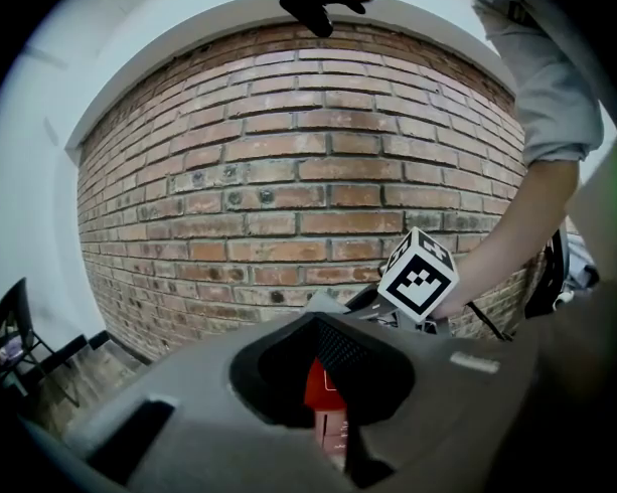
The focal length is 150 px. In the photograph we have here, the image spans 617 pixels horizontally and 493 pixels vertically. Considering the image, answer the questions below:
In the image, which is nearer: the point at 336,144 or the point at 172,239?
the point at 336,144

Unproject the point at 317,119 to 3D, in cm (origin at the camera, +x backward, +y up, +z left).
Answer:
(-27.6, 28.4, -2.0)

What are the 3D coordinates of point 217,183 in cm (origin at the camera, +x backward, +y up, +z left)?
(-31.3, 14.8, 21.6)

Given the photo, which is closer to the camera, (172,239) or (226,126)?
(226,126)

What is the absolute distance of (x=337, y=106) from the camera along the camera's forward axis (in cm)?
26.7

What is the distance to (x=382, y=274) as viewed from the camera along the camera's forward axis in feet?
0.679

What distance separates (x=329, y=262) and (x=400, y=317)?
0.197 metres

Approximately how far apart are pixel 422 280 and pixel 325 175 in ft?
0.867

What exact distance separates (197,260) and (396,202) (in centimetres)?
51.3

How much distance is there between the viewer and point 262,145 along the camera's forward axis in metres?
0.293

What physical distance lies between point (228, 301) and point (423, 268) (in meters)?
0.428

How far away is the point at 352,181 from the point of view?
0.303m

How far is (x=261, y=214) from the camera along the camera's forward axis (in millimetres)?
324

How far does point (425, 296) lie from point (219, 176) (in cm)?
43.5

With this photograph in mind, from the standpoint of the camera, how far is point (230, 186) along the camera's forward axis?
0.314 meters

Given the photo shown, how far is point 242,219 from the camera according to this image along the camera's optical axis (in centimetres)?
32.8

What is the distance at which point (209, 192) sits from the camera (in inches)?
12.50

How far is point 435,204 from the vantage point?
30.2 centimetres

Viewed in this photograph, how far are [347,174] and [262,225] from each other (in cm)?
21.9

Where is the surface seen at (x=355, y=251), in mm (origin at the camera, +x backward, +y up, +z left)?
(-332, -11, -106)
